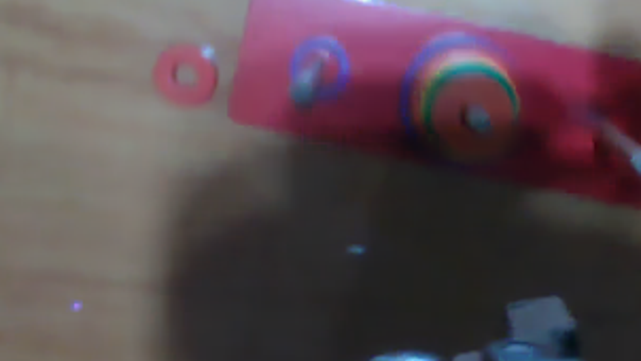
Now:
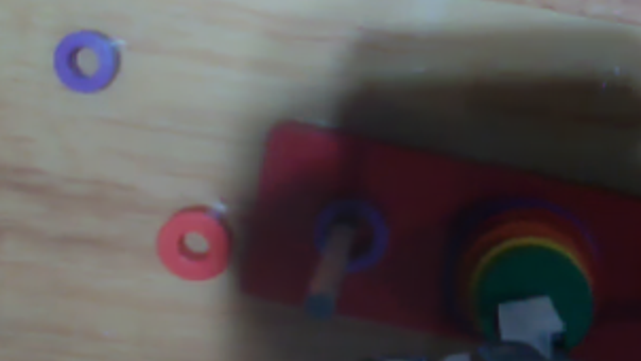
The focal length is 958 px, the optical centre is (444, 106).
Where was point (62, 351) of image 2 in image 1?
[68, 169]
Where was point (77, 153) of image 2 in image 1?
out of view
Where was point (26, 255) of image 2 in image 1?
[39, 85]
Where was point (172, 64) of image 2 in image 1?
out of view
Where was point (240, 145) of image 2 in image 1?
out of view
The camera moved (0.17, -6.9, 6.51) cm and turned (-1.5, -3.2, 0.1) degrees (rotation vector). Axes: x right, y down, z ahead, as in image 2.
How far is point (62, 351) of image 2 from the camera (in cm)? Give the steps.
In image 1: (68, 169)
Lens distortion: small
Without the rotation = (68, 169) rotated by (1.5, 3.2, -0.1) degrees = (129, 143)
Disparity in y = 143 − 351 = -208 px
Pixels from centre = 143 − 106 = 37 px
Depth = (focal length × move down − pixels from centre × move ahead) ÷ disparity = (958 × (-6.9) − 37 × 6.51) ÷ (-208) = (-6610.2 − 240.87) ÷ (-208) = -6851.07 ÷ (-208) = 32.9 cm
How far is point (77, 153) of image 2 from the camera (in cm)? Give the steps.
In image 1: out of view, so can't triangulate
Depth by eye ≈ 32.0 cm
